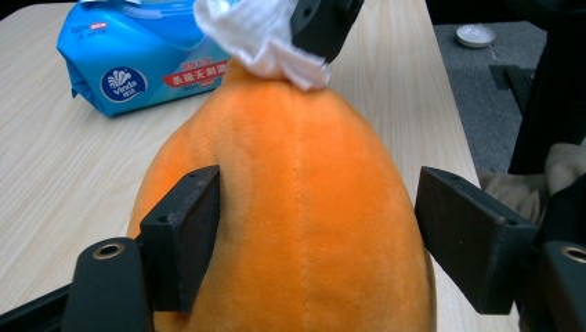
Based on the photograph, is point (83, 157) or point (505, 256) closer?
point (505, 256)

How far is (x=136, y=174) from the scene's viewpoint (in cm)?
22.5

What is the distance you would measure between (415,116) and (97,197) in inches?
9.71

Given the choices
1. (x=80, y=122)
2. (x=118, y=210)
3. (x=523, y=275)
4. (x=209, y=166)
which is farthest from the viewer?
(x=80, y=122)

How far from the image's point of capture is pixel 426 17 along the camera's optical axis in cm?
33.3

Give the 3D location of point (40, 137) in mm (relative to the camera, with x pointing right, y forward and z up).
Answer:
(-222, 262, 25)

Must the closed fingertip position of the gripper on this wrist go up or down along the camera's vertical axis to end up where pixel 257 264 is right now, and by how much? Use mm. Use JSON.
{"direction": "down", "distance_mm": 17}

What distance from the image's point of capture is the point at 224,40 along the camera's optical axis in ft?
0.317

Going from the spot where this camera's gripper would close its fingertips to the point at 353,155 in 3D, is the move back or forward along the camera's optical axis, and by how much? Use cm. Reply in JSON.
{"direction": "back", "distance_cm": 3.2}

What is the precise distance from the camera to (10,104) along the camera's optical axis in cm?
29.9

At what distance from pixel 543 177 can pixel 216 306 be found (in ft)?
1.239

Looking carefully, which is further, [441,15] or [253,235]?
[441,15]

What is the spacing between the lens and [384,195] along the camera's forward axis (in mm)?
81

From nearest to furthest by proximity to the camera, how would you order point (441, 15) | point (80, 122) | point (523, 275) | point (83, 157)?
point (523, 275) → point (83, 157) → point (80, 122) → point (441, 15)

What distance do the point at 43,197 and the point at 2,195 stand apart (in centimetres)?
3.4

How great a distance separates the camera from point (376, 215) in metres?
0.078

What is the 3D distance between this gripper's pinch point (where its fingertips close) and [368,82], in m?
0.185

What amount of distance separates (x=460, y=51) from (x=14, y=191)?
1588 mm

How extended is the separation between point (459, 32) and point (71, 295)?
1690 millimetres

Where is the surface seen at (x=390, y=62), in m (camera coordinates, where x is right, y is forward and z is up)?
(0.093, 0.284, 0.098)

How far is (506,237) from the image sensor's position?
63 mm

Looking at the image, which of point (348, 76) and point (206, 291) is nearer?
point (206, 291)

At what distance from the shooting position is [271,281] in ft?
0.236

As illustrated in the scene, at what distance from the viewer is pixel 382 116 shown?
0.785ft

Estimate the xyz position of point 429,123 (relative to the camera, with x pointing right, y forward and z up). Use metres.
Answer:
(0.105, 0.231, 0.033)

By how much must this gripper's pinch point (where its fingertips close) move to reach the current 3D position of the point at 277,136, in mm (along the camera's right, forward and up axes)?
(-14, -32, 16)
